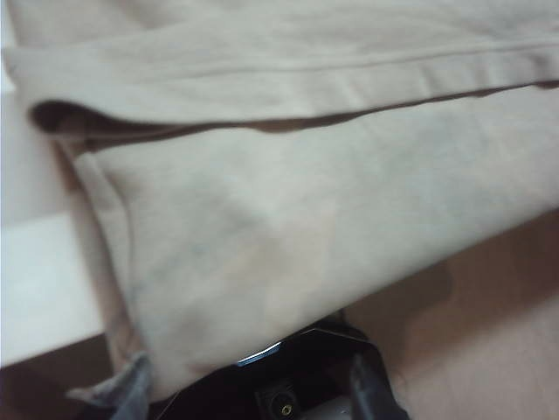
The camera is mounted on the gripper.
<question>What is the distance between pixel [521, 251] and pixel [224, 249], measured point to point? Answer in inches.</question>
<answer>About 50.6 in</answer>
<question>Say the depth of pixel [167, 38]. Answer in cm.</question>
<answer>About 16.1 cm</answer>
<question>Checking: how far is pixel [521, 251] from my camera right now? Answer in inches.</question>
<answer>About 47.5 in</answer>
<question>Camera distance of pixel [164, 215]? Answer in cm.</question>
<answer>About 15.2 cm</answer>
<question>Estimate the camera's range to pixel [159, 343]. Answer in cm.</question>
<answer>About 14.2 cm</answer>
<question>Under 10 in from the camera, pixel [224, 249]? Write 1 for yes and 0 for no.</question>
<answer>1</answer>
